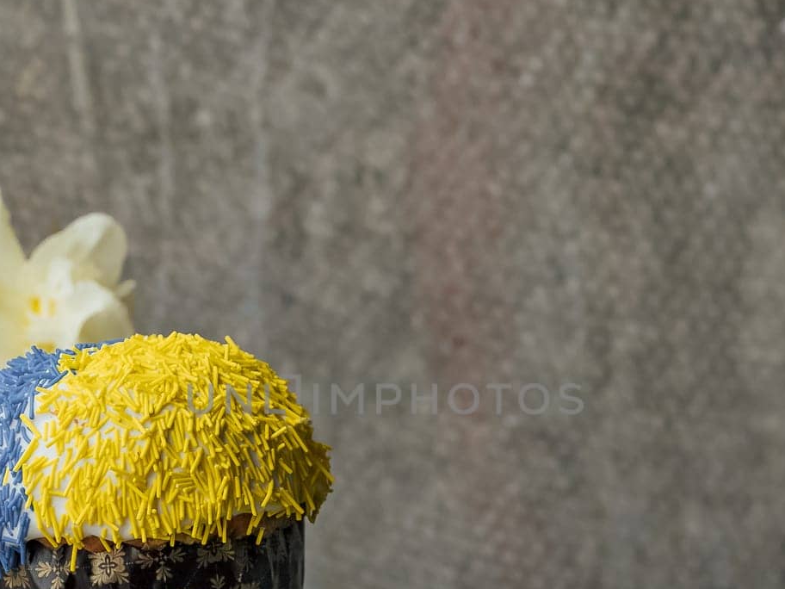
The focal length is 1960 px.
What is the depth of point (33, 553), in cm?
56.8
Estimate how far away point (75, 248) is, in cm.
67.6
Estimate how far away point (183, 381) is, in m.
0.569
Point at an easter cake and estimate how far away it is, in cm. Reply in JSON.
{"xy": [125, 561], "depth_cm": 56.4}
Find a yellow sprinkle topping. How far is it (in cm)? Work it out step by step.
Pixel: (169, 444)
Edges: (26, 449), (324, 444)
Size in pixels = √((324 - 26)² + (449 - 444)²) = 298 px
Physical size ≈ 8.6 cm
Depth = focal length · physical size / size in pixels = 1960 · 8.6 / 298 = 56.6 cm
